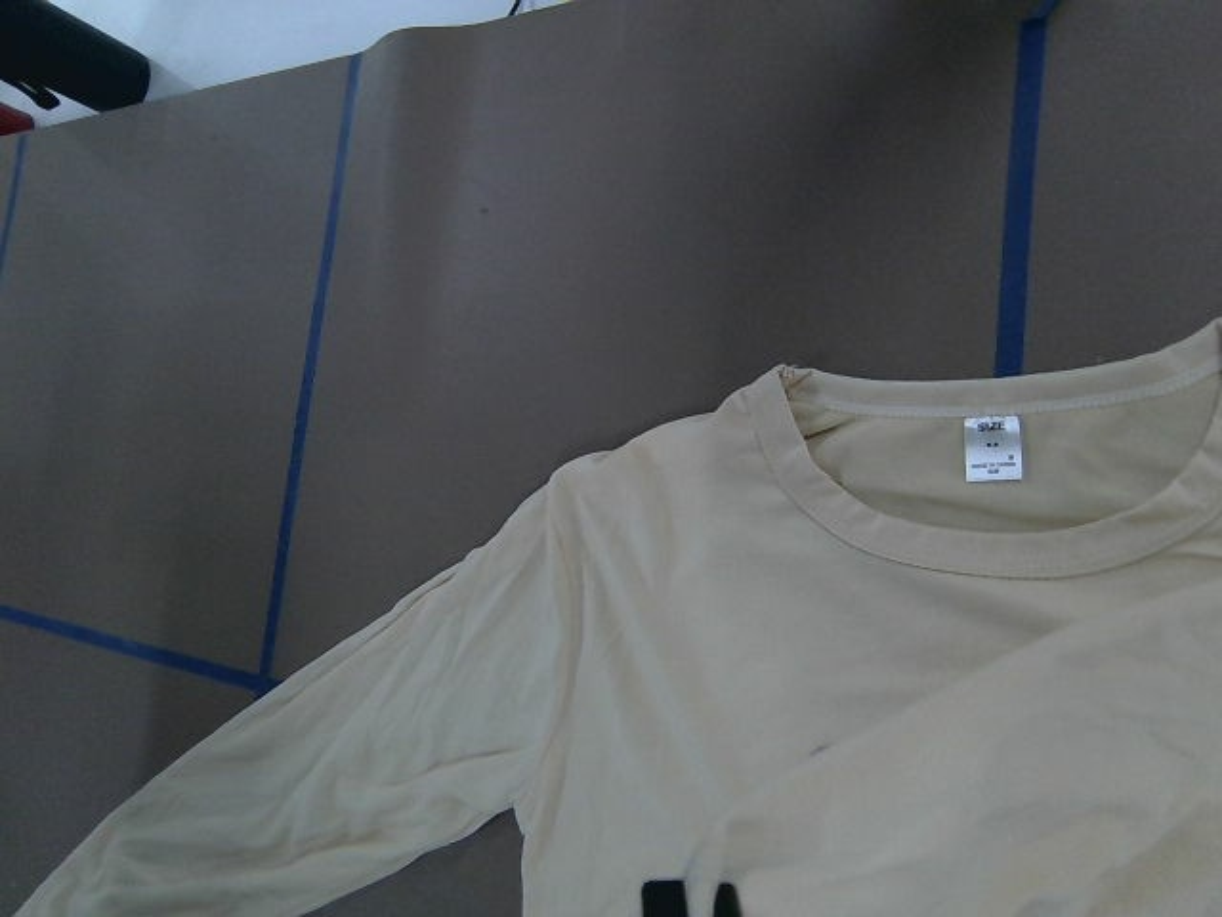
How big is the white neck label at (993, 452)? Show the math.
Actual size: about 2.6 cm
Edge pixels: (993, 415), (993, 480)
Apparent size = 480 - 415 = 65 px
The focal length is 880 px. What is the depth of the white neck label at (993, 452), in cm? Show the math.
Depth = focal length * actual size / apparent size = 880 * 2.6 / 65 = 35.2 cm
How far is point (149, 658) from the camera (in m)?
0.584
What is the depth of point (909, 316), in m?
0.373
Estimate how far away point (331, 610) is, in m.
0.511
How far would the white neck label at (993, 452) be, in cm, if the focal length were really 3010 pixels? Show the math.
Depth = focal length * actual size / apparent size = 3010 * 2.6 / 65 = 120.4 cm
